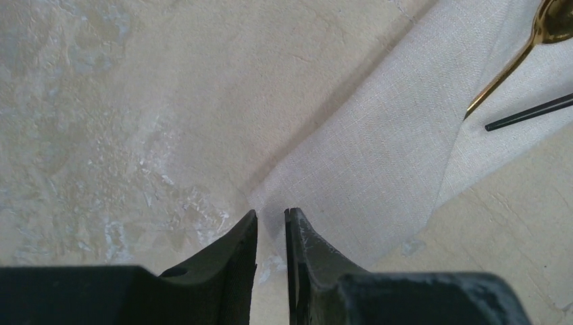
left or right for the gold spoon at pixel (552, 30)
right

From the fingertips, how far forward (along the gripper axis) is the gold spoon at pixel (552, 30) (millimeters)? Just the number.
99

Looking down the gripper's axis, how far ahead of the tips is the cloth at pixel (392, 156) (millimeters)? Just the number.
36

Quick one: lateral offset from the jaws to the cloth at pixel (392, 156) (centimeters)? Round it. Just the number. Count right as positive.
7

